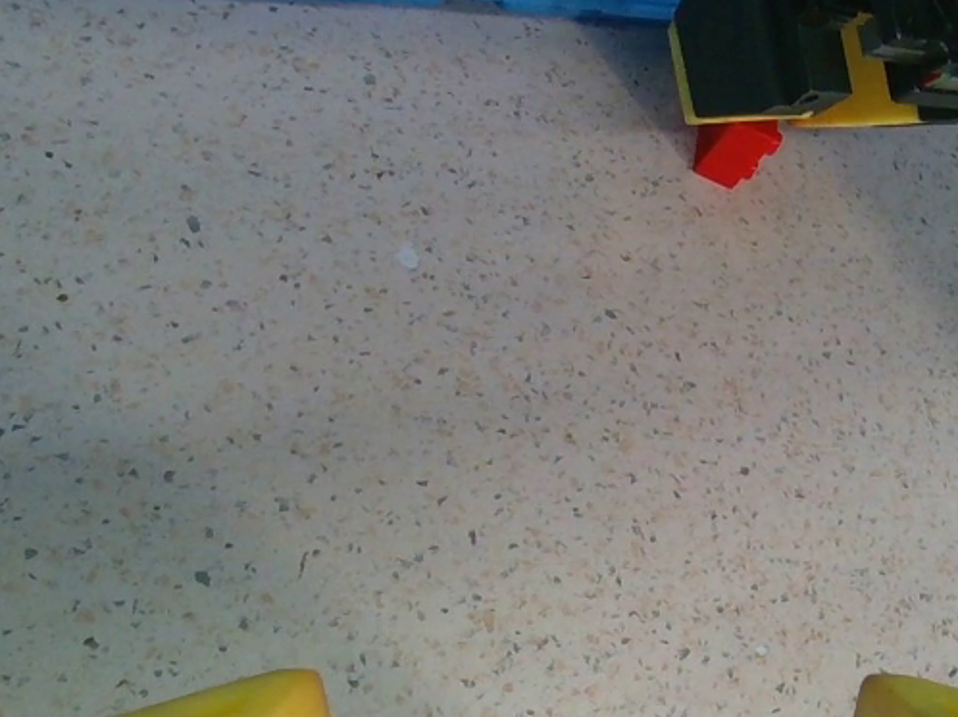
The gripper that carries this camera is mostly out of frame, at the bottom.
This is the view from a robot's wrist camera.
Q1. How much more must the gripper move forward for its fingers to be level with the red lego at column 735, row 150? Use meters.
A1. 0.248 m

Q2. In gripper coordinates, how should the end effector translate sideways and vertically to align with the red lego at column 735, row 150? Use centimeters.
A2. 5.6 cm right and 4.0 cm up

